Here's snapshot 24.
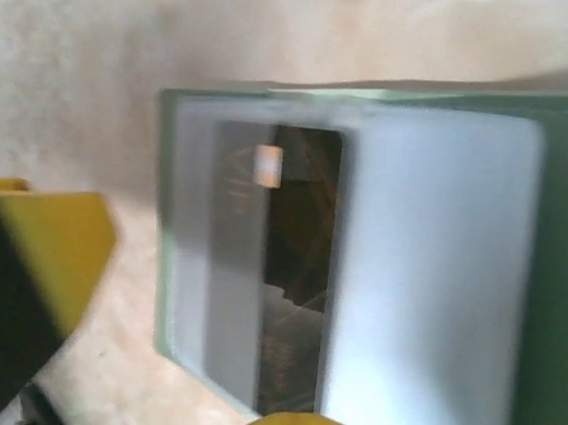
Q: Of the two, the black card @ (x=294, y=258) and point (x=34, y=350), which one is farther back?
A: the black card @ (x=294, y=258)
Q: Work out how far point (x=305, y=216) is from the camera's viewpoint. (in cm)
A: 12.7 centimeters
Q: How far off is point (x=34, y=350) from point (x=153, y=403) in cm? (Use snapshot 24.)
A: 13.4 centimeters
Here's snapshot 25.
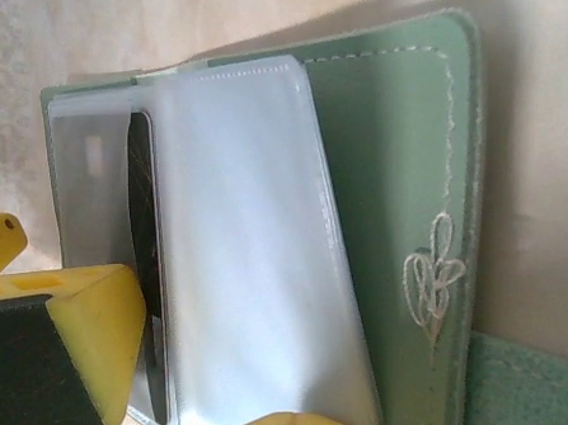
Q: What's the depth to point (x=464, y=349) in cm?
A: 6.7 centimeters
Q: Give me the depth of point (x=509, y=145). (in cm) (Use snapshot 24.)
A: 8.8 centimeters
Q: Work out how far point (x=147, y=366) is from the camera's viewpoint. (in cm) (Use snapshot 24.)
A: 23.2 centimeters
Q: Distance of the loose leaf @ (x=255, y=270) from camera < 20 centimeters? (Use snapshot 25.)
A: yes
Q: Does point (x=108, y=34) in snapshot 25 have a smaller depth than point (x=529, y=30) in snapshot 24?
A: no
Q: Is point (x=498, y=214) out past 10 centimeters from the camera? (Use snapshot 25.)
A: no
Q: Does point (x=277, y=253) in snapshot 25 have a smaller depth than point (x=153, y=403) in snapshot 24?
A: yes
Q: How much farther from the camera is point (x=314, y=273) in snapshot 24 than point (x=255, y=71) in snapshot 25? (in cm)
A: 3.9 centimeters
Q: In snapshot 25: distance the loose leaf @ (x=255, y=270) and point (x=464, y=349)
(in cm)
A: 4.1 centimeters
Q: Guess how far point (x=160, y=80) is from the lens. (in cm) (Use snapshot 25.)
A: 11.0 centimeters
